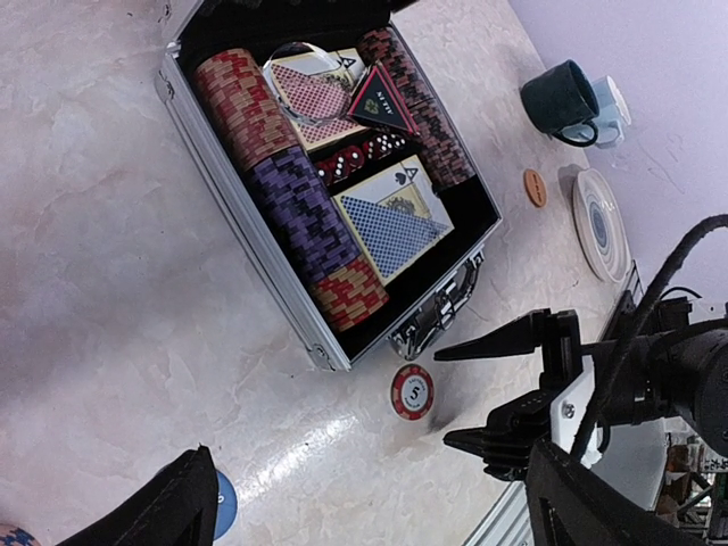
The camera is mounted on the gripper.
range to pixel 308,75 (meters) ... 0.237
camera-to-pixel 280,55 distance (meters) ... 0.224
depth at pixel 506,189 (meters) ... 0.415
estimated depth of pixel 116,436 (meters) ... 0.163
